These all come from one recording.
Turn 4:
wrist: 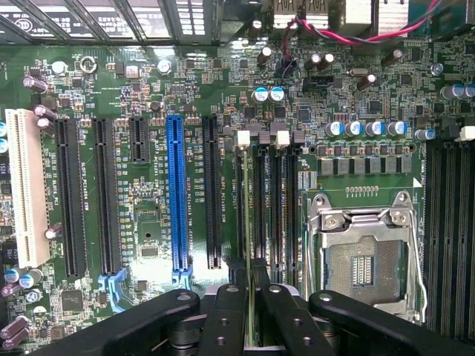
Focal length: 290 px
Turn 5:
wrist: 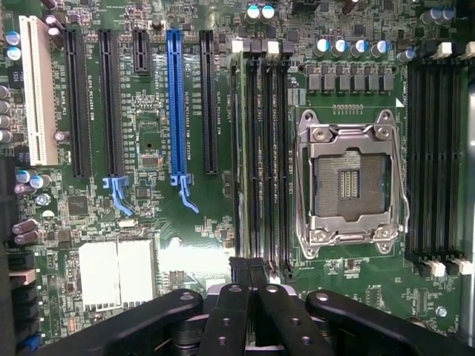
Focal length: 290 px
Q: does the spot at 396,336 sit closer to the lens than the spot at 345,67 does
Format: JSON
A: {"answer": true}
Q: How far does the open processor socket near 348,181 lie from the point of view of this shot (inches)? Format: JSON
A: {"answer_in": 8.0}
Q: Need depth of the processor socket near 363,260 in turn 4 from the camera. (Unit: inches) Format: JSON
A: {"answer_in": 7.4}
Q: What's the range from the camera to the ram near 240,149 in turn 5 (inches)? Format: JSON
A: {"answer_in": 7.7}
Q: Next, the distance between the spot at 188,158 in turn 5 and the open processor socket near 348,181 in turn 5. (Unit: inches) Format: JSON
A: {"answer_in": 4.4}
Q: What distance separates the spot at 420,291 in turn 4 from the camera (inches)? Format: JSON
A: {"answer_in": 7.6}
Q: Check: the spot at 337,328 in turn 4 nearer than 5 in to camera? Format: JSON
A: {"answer": true}
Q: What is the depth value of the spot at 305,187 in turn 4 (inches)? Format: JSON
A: {"answer_in": 7.2}
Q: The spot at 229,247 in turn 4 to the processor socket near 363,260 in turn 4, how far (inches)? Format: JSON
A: {"answer_in": 3.5}
